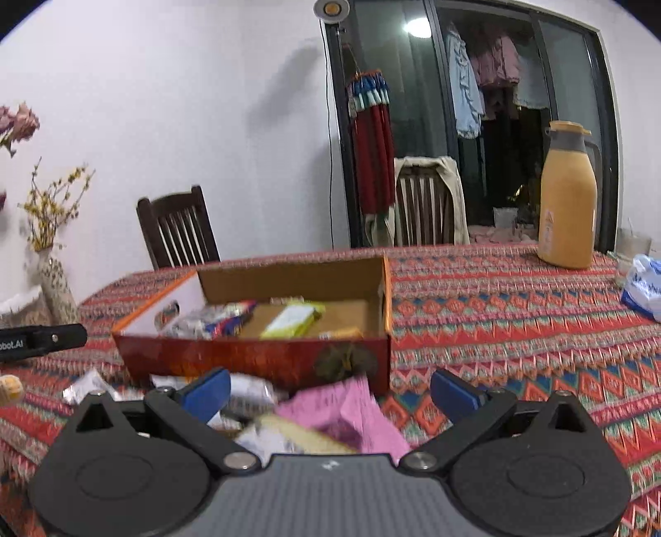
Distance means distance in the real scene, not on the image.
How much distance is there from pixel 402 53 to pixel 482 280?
1.996m

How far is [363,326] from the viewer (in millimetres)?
404

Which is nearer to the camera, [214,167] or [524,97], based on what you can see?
[214,167]

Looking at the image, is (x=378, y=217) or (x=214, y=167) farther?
(x=378, y=217)

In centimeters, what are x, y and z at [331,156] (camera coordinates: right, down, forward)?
(-0.1, -91.3, 183.2)

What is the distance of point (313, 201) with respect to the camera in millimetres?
1954

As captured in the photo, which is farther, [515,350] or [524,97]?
[524,97]

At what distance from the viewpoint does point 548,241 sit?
0.524 metres

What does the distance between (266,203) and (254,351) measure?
1.850 meters

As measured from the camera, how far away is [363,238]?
1833 mm

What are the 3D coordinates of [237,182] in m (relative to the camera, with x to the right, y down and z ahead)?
(-0.548, -0.676, 1.646)

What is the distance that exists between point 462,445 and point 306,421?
169mm

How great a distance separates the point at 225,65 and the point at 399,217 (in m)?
1.393

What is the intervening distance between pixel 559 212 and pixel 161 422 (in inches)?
26.99

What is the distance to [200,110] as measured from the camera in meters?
1.190

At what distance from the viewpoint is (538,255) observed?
56.8 centimetres

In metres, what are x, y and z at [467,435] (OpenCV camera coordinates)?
(0.033, 0.033, 0.064)

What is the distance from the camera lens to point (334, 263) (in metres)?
0.460

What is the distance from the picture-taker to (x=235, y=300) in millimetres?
513

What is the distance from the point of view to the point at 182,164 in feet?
3.655

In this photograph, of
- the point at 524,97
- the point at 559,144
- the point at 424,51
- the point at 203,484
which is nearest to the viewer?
the point at 203,484

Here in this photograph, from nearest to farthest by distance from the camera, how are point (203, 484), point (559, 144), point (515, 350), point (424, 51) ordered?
point (203, 484)
point (515, 350)
point (559, 144)
point (424, 51)

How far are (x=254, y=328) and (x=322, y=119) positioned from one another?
176.3 centimetres
